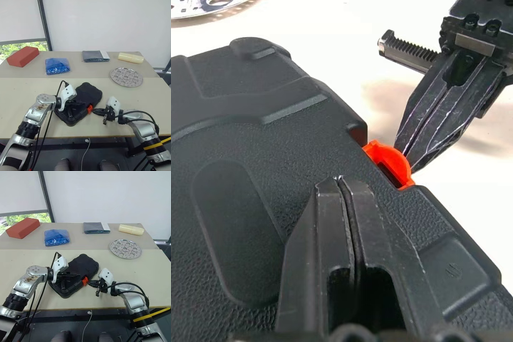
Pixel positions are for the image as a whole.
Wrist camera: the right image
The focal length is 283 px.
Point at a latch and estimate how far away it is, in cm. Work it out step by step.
Pixel: (386, 158)
Edge pixels: (372, 140), (412, 185)
Size in the image = √((412 - 372)² + (185 - 140)²) = 60 px
Physical size ≈ 2.5 cm
Depth = focal length × physical size / size in the image = 283 × 2.5 / 60 = 11.8 cm
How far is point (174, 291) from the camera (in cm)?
8.7
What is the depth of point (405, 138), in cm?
13.4
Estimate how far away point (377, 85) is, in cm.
21.2
